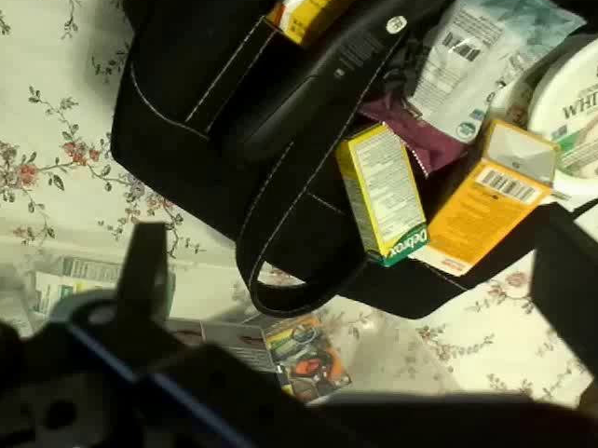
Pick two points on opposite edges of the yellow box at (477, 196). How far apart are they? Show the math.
True size ≈ 5.6 cm
Edges: (450, 178), (516, 223)
Size in pixels = √((516 - 450)² + (223 - 178)²) = 80 px
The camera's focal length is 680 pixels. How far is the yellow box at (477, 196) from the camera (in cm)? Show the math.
Distance = focal length · true size / size in pixels = 680 · 5.6 / 80 = 47.6 cm
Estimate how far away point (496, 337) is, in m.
0.703
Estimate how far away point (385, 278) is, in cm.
57.1
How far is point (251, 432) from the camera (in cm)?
8.1
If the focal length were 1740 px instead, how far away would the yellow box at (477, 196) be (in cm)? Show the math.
Distance = focal length · true size / size in pixels = 1740 · 5.6 / 80 = 121.8 cm
